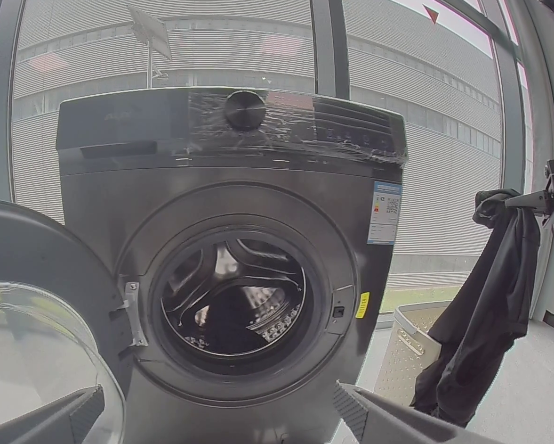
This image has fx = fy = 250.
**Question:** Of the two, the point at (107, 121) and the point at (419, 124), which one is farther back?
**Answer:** I think the point at (419, 124).

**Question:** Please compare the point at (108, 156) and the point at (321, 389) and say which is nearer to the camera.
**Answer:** The point at (108, 156), I think.

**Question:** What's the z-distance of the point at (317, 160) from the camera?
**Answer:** Roughly 39.4 cm.

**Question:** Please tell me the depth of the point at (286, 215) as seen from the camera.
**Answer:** It's roughly 40.6 cm from the lens.

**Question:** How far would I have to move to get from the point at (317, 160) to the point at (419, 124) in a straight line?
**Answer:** I get 117.3 cm.

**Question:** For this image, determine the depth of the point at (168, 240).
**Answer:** Its depth is about 36.2 cm.

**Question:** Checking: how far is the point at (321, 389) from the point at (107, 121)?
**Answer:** Roughly 66.5 cm.

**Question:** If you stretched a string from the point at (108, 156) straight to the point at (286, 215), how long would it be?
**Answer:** I'd say 29.2 cm.

